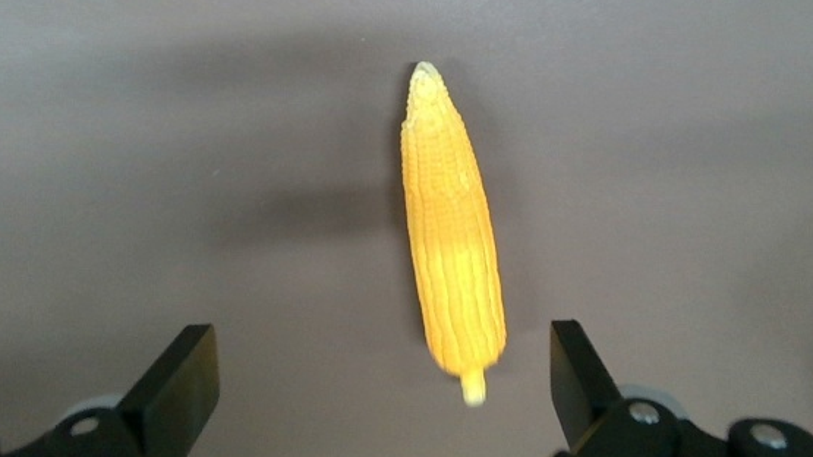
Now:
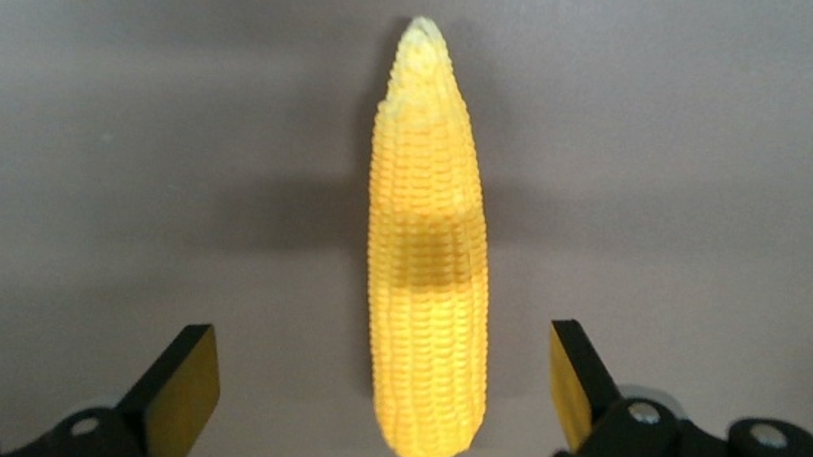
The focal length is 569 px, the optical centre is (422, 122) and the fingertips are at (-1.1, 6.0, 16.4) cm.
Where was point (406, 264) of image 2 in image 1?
[434, 228]
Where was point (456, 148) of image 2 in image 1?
[457, 145]
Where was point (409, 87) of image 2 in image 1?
[420, 108]
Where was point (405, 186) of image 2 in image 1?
[426, 175]
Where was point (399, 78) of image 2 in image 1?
[413, 103]
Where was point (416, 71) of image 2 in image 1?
[424, 97]
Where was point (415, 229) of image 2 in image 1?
[436, 203]
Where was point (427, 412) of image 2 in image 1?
[463, 334]
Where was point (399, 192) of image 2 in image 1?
[423, 179]
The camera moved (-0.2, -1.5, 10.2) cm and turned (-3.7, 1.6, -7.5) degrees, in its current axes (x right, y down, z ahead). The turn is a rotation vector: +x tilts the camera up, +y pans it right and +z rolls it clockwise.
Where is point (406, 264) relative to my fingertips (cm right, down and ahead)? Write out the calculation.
In image 1: (434, 228)
Lens distortion: small
With the camera's turn undone = (434, 228) rotated by (3.7, -1.6, 7.5) degrees = (407, 190)
Disparity in y = 190 - 264 = -74 px
Pixels from centre = 190 - 122 = 68 px
Depth = (focal length · move down - pixels from centre · move ahead) / disparity = (569 · (-1.5) - 68 · 10.2) / (-74) = (-853.5 - 693.6) / (-74) = -1547.1 / (-74) = 20.9 cm
Right of the camera = (x - centre x) · depth / focal length = (406 - 422) · 20.9 / 569 = -0.6 cm
Down from the camera = (y - centre y) · depth / focal length = (264 - 122) · 20.9 / 569 = 5.2 cm
Offset = (right, down, depth) - fingertips = (-0.6, 5.2, 20.9) - (-1.1, 6.0, 16.4) = (0.5, -0.8, 4.5) cm
Is that point where the fingertips would close? no
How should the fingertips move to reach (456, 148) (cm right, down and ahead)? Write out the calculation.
In image 1: (457, 145)
Lens distortion: small
With the camera's turn undone = (457, 145) rotated by (3.7, -1.6, 7.5) degrees = (440, 112)
Disparity in y = 112 - 148 = -36 px
Pixels from centre = 112 - 122 = -10 px
Depth = (focal length · move down - pixels from centre · move ahead) / disparity = (569 · (-1.5) - (-10) · 10.2) / (-36) = (-853.5 - (-102)) / (-36) = -751.5 / (-36) = 20.9 cm
Right of the camera = (x - centre x) · depth / focal length = (456 - 422) · 20.9 / 569 = 1.2 cm
Down from the camera = (y - centre y) · depth / focal length = (148 - 122) · 20.9 / 569 = 1.0 cm
Offset = (right, down, depth) - fingertips = (1.2, 1.0, 20.9) - (-1.1, 6.0, 16.4) = (2.3, -5.0, 4.5) cm
Is that point where the fingertips would close? no
